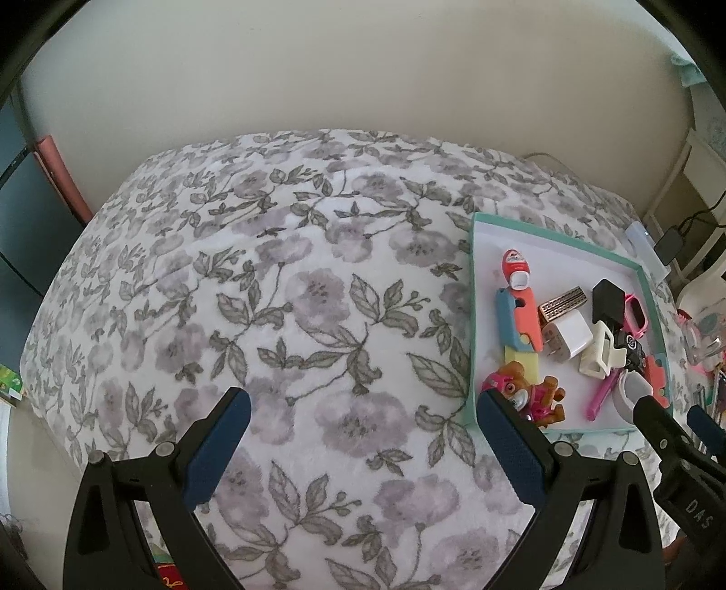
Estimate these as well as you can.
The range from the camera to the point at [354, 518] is 18.0 cm.
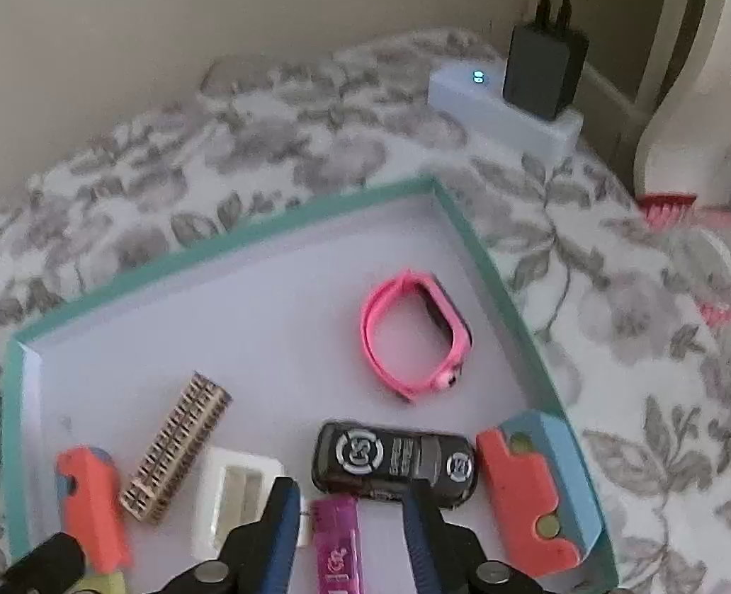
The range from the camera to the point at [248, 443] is 20.3 cm.
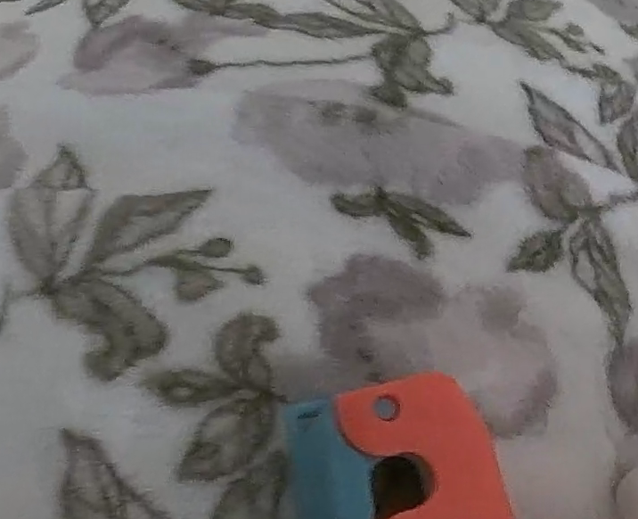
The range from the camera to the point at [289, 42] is 18.6 cm.
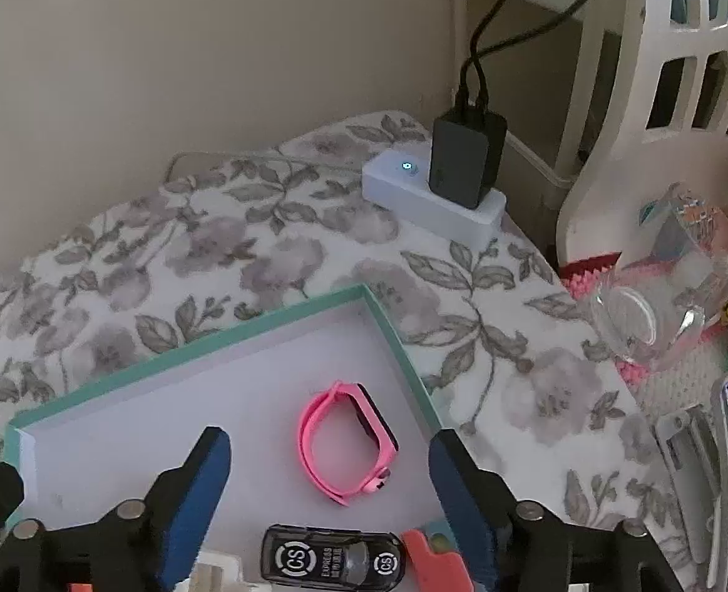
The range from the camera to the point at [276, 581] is 14.5 cm.
